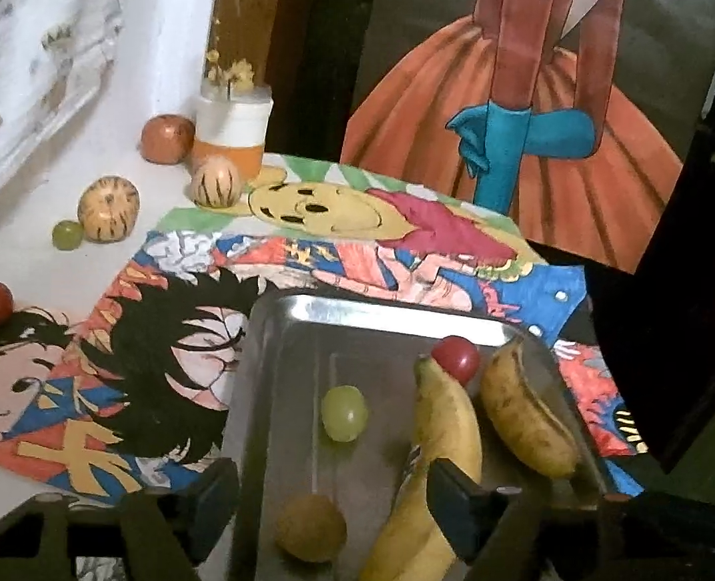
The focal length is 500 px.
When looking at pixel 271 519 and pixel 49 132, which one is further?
pixel 49 132

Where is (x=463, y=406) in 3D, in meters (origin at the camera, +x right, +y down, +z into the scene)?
(0.052, 0.055, 0.231)

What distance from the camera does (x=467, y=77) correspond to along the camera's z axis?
0.730 m

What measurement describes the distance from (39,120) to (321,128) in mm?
535

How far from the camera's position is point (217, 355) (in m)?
0.277

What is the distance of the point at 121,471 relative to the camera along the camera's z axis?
0.188m

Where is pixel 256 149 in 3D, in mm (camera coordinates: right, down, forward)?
(-107, -155, 513)

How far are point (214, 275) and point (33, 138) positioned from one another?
0.627 feet

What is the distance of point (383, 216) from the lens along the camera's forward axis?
1.693ft

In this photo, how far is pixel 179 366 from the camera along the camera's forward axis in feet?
0.855

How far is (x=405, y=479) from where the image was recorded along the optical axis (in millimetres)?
217

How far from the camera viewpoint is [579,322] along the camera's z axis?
37.9 cm

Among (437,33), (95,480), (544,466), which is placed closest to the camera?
(95,480)

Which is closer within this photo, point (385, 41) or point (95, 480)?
point (95, 480)

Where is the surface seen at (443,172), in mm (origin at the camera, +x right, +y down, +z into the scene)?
(146, -201, 814)

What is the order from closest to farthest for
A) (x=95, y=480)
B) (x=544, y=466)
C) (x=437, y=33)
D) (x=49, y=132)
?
(x=95, y=480) → (x=544, y=466) → (x=49, y=132) → (x=437, y=33)

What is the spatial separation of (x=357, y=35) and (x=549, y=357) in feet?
2.006

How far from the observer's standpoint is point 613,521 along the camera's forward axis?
0.258 feet

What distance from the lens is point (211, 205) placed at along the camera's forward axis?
0.455 m

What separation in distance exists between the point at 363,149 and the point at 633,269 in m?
0.555

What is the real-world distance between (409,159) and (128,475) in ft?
2.352

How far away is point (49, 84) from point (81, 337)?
21.3cm

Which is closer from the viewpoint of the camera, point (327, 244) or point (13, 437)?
point (13, 437)
